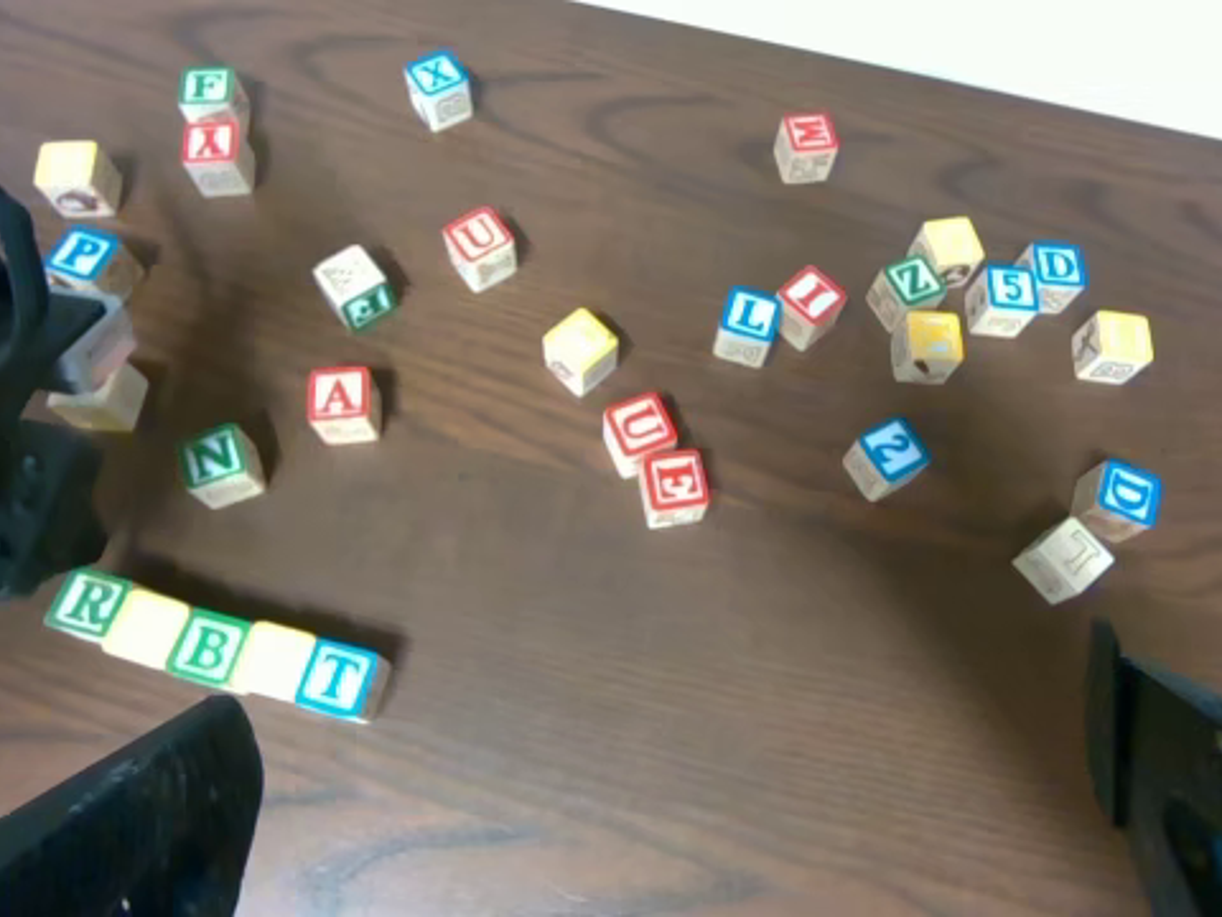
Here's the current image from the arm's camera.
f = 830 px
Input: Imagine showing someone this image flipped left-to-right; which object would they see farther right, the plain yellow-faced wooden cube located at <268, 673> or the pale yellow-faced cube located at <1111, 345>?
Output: the plain yellow-faced wooden cube
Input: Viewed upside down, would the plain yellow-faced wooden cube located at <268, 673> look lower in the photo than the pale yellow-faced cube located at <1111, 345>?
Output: no
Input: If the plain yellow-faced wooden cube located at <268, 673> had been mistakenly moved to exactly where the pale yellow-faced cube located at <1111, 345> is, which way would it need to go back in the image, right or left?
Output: left
